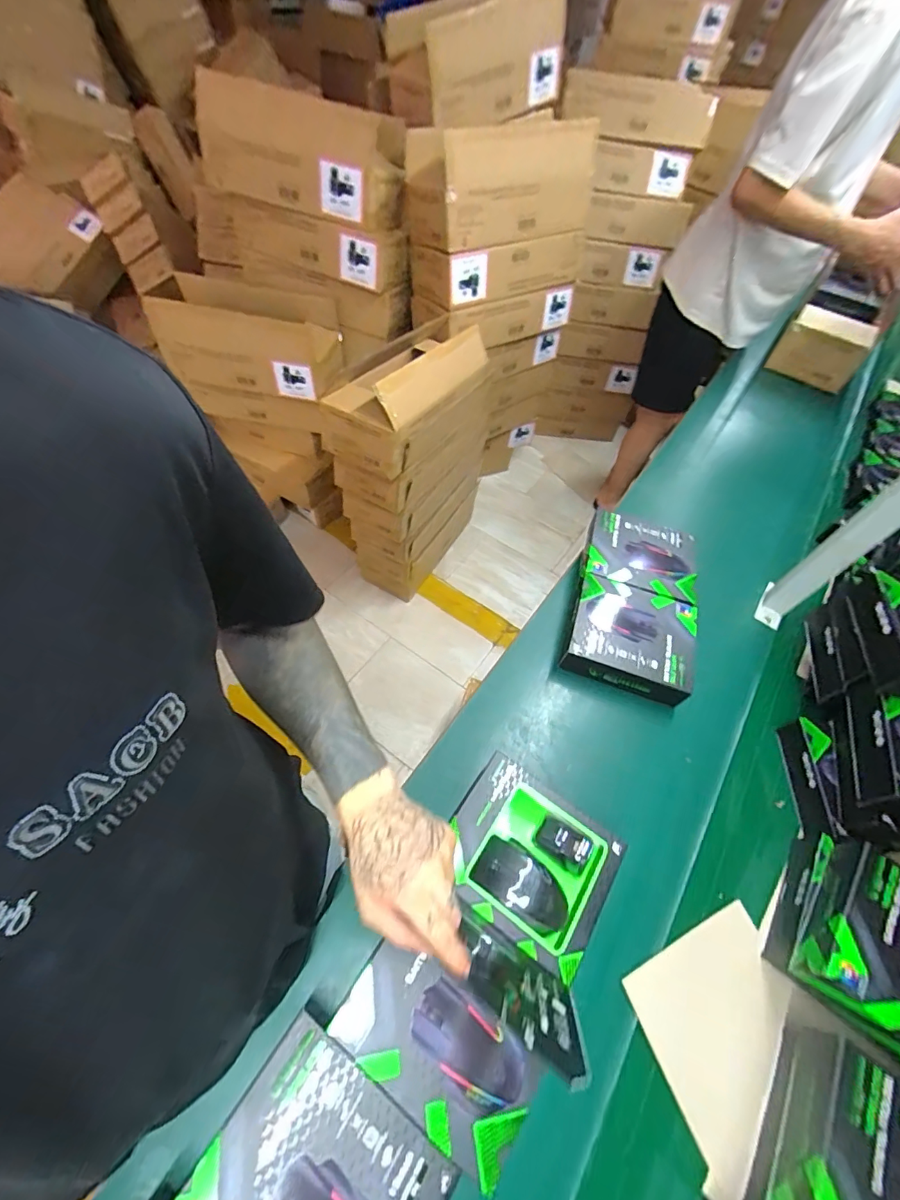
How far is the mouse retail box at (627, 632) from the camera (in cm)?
72.8
